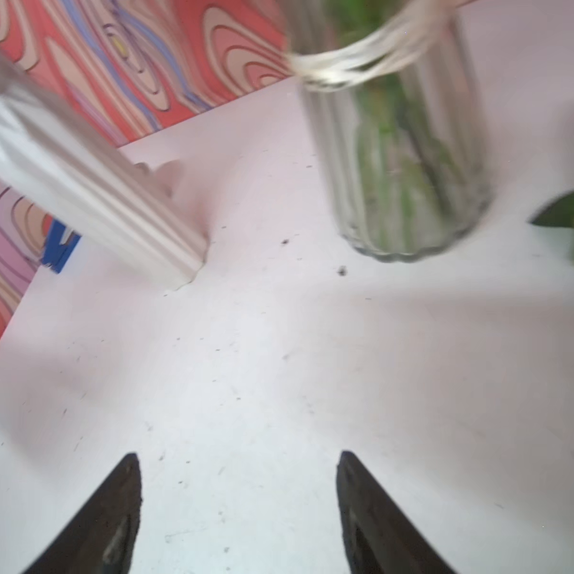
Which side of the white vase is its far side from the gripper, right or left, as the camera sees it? Left
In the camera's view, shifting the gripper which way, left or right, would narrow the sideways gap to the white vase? Left
